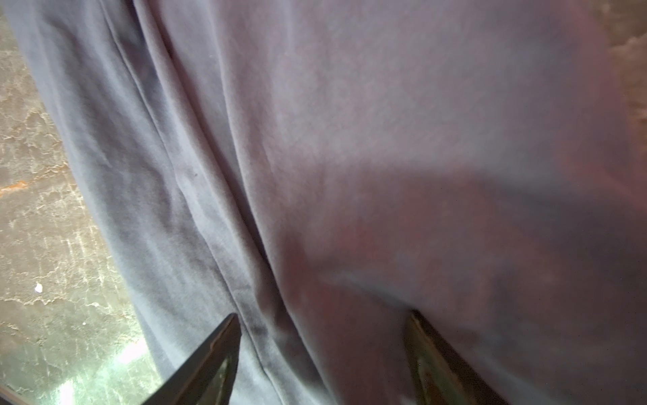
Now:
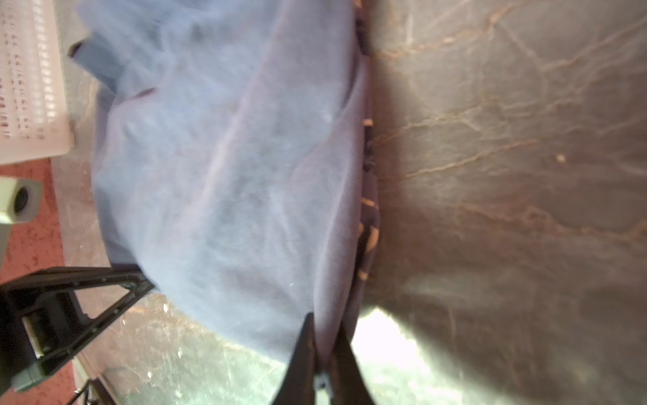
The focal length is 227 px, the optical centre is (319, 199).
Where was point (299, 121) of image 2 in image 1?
out of view
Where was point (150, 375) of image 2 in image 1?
[39, 287]
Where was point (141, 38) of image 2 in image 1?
out of view
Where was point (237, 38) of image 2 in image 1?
out of view
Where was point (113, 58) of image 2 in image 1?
out of view
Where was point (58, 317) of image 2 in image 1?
out of view
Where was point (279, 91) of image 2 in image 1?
out of view
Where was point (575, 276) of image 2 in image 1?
out of view
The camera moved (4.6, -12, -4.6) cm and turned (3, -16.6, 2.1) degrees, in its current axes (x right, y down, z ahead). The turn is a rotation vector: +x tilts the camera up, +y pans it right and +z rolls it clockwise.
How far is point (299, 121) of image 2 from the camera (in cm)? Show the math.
In image 1: out of view, so can't triangulate
Depth ≈ 9.3 cm
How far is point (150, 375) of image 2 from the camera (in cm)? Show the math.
In image 1: (39, 287)
Lens distortion: small, but non-square pixels can throw off triangulation
Depth ≈ 28.5 cm
